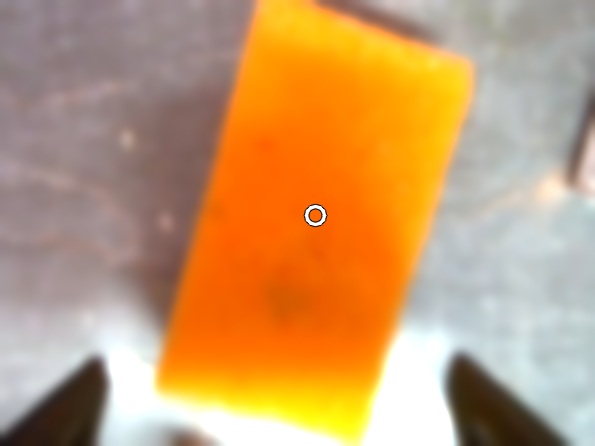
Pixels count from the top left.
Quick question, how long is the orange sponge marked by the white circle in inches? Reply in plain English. 4.6 inches.
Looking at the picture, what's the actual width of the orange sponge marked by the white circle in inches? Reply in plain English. Around 2.6 inches, I'd say.
